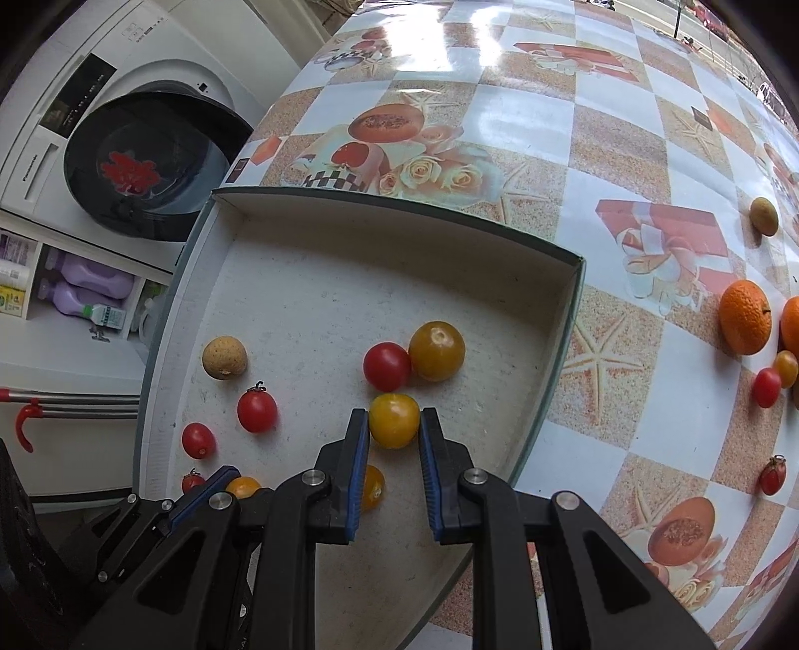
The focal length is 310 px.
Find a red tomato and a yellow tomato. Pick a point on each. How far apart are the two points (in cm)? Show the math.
Red tomato: pixel (386, 366), depth ≈ 11.9 cm
Yellow tomato: pixel (393, 419), depth ≈ 11.1 cm
Offset across the image ≈ 1.9 cm
Depth offset = 11.9 - 11.1 = 0.8 cm
Straight-line distance = sqrt(offset across the image^2 + depth offset^2) = sqrt(1.9^2 + 0.8^2) = 2.1 cm
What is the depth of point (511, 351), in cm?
12.2
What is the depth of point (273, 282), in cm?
16.6
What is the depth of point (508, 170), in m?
0.134
